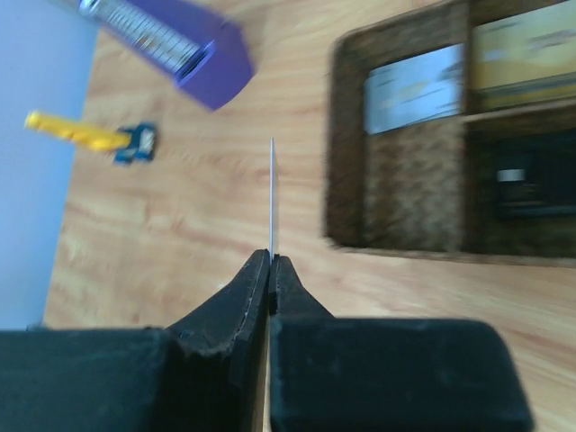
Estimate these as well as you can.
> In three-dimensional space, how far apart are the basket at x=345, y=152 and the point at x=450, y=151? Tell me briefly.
Straight line: 9 cm.
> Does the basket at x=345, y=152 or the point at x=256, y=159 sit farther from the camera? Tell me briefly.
The point at x=256, y=159, by depth.
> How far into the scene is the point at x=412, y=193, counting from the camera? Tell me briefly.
About 36 cm from the camera.
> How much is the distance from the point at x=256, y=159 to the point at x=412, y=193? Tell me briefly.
approx 21 cm
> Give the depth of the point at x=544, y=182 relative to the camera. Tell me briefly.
Maybe 27 cm.
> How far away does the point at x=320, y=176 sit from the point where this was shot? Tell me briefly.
It's about 43 cm away.
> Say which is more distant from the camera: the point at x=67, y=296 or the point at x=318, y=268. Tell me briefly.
The point at x=67, y=296 is further away.
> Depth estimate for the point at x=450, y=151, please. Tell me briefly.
34 cm, roughly.
